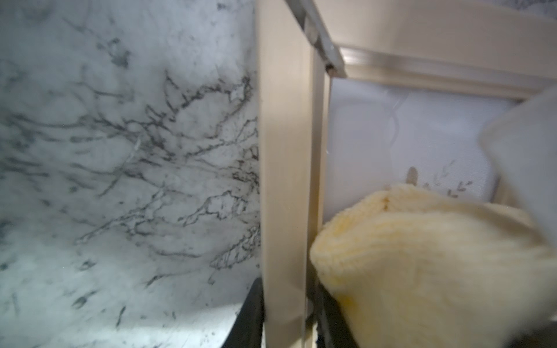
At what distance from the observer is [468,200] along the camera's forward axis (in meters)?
0.105

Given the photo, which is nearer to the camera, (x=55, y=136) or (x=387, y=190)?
(x=55, y=136)

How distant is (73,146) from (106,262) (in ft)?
0.141

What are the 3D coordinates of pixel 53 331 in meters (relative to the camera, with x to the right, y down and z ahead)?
(-0.092, 0.059, 0.078)

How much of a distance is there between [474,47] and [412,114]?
2.8 cm

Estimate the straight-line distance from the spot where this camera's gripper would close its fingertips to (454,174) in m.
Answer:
0.101

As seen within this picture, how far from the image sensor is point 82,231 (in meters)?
0.072

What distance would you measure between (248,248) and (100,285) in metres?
0.060

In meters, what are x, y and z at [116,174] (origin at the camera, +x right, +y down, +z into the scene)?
(-0.059, -0.001, 0.070)

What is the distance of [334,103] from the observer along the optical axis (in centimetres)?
7.6

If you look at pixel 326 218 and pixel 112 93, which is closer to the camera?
pixel 112 93

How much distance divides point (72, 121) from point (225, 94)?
4.9 centimetres

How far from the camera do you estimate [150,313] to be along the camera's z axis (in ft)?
0.283

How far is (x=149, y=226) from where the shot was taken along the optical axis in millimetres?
77

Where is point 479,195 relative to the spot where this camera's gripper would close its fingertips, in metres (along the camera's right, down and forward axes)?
(0.107, -0.041, 0.010)

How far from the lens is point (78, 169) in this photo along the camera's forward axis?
0.218ft

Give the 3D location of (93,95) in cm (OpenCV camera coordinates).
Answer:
(-6.0, -2.4, 6.2)

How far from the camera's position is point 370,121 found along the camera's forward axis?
0.081 meters

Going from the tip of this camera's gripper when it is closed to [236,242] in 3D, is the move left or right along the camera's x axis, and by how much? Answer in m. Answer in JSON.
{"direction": "left", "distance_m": 0.021}

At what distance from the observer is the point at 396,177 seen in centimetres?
9.1

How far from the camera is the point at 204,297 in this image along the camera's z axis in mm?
90

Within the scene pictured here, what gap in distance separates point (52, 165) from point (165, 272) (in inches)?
2.08

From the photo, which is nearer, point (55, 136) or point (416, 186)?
point (55, 136)

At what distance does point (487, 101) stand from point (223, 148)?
4.82 inches
